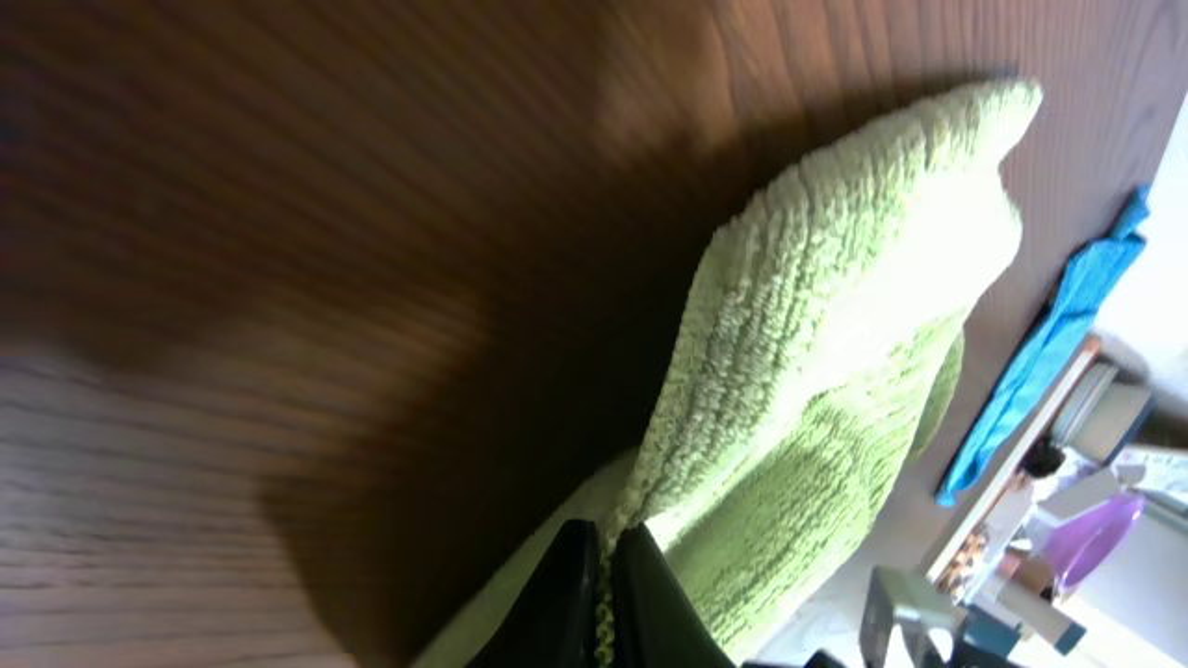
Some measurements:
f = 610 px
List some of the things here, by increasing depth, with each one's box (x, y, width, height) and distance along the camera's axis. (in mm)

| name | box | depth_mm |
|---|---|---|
| blue cloth | [937, 186, 212, 321] | 551 |
| purple plastic object | [1041, 494, 104, 96] | 1464 |

